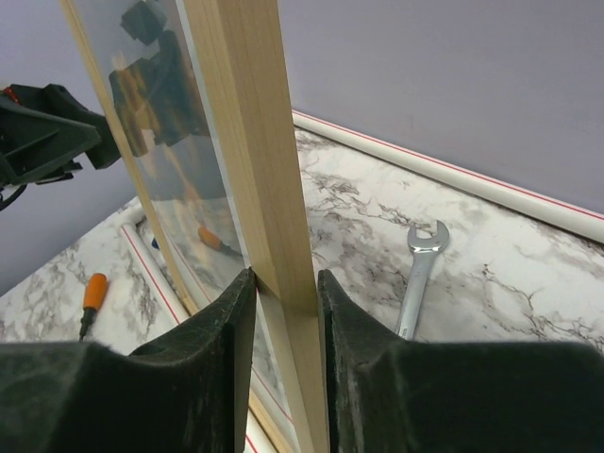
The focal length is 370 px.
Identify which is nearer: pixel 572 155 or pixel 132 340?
pixel 572 155

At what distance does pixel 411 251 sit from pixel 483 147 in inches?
5.82

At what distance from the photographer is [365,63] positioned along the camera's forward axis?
1.630 feet

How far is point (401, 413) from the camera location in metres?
0.037

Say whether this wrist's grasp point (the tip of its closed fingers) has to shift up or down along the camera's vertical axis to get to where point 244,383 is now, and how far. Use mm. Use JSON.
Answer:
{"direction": "down", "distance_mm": 23}

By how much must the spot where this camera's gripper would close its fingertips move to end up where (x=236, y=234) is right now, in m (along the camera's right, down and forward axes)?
(-0.023, -0.017, 0.005)

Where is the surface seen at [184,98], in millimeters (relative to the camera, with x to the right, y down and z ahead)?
(-48, -52, 145)

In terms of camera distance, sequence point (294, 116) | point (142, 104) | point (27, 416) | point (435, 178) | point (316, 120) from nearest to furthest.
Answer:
1. point (27, 416)
2. point (142, 104)
3. point (435, 178)
4. point (316, 120)
5. point (294, 116)

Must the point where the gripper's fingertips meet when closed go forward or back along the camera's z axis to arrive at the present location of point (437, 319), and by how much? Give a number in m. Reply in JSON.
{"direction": "forward", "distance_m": 0.221}

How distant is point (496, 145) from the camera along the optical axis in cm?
41.3

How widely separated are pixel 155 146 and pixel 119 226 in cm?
51.3

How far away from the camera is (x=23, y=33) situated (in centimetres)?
61.7

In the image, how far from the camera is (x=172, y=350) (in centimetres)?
7.3

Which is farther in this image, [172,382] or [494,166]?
[494,166]

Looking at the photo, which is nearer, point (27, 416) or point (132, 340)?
point (27, 416)

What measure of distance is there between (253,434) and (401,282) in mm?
216

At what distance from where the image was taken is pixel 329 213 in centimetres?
53.2

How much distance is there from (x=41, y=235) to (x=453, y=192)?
2.569ft

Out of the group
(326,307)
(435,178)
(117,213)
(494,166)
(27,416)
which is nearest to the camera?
(27,416)

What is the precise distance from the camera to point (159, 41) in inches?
5.78

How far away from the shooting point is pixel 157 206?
297 millimetres

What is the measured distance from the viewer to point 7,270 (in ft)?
2.423

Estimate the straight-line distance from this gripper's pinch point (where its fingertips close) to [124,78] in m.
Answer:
0.167

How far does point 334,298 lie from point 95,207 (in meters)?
0.823

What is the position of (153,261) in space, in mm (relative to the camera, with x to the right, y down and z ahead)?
(-236, 51, 574)

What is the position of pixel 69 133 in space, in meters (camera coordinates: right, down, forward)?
(-0.204, -0.083, 0.317)

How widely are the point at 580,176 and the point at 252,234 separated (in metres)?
0.373
